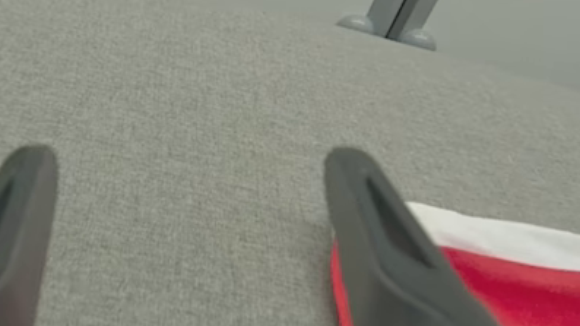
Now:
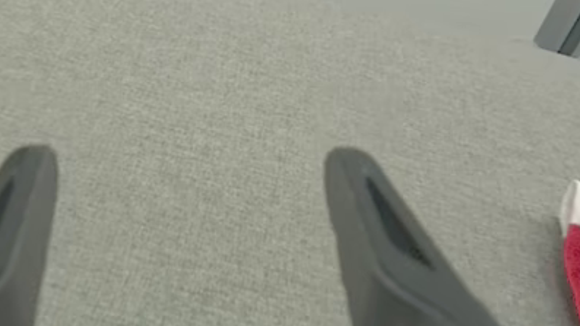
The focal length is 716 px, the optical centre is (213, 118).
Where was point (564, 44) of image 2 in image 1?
[393, 24]
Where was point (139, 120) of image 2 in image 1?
out of view
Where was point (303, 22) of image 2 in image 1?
[95, 14]
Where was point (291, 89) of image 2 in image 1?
[64, 92]
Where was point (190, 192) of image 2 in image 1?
out of view
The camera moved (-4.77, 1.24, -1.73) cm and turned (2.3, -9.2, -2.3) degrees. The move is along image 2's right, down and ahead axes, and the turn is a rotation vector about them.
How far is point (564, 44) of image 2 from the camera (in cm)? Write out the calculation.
Same point in image 1: (393, 24)
Lens distortion: small
Without the rotation = (393, 24) rotated by (-2.3, 9.2, 2.3) degrees = (524, 59)
Disparity in x = 524 - 564 = -40 px
Pixels from centre = 524 - 213 = 311 px
Depth = (focal length * move right - pixels from centre * move ahead) / disparity = (716 * (-4.77) - 311 * (-1.73)) / (-40) = (-3415.32 - (-538.03)) / (-40) = -2877.29 / (-40) = 71.9 cm
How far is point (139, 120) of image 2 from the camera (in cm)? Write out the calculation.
Same point in image 1: out of view, so can't triangulate
Depth by eye ≈ 27.8 cm
